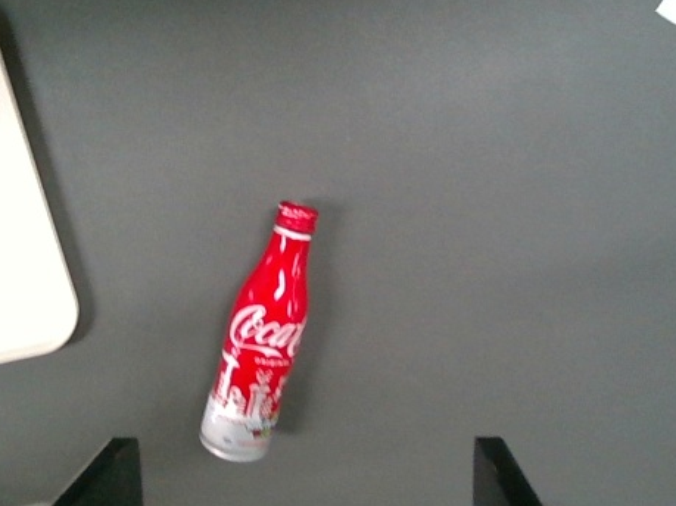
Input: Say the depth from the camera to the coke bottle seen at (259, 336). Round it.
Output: Around 39 cm.
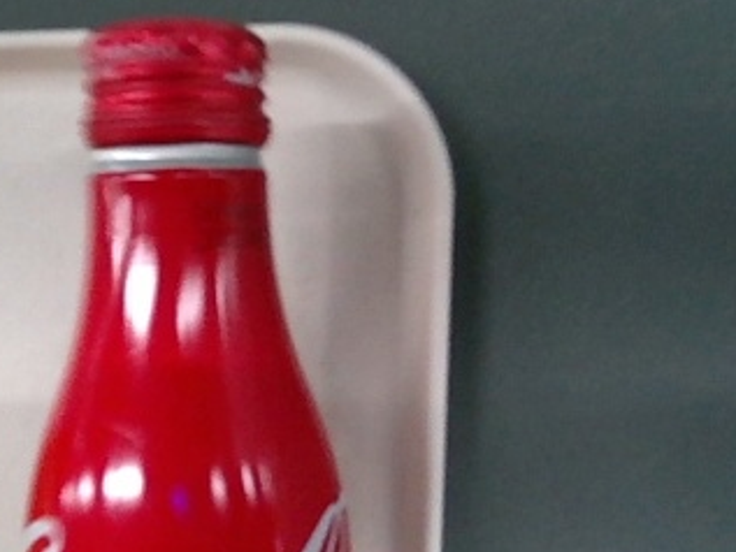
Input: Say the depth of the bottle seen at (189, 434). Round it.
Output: Around 12 cm.
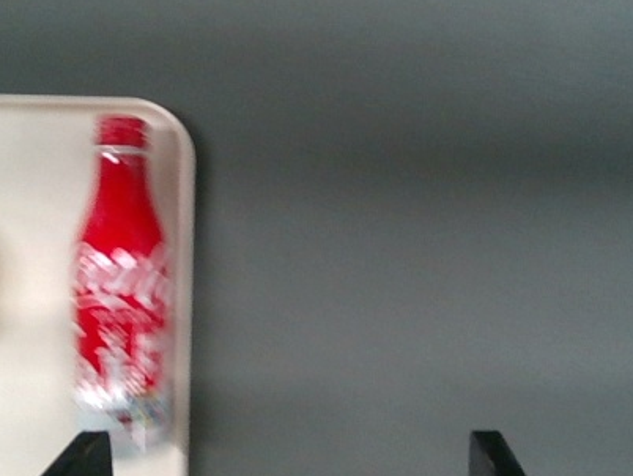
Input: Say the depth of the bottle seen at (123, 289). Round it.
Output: Around 33 cm.
